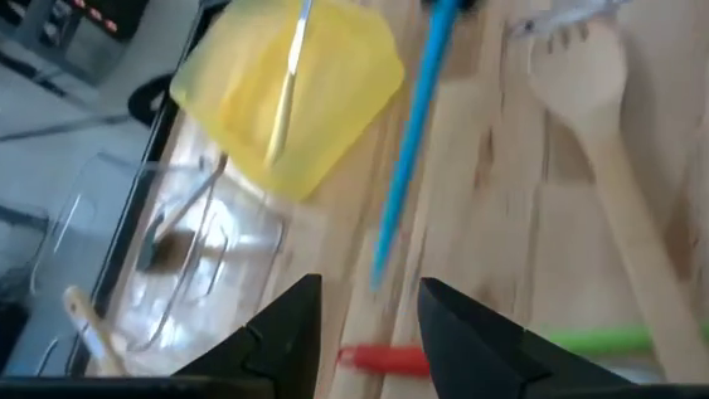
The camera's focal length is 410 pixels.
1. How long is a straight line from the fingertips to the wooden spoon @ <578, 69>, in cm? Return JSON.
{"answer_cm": 31.5}
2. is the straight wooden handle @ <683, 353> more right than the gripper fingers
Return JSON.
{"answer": true}
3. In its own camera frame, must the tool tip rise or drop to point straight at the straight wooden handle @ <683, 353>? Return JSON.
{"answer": "down"}
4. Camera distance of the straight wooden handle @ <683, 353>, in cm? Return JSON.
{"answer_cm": 21.1}
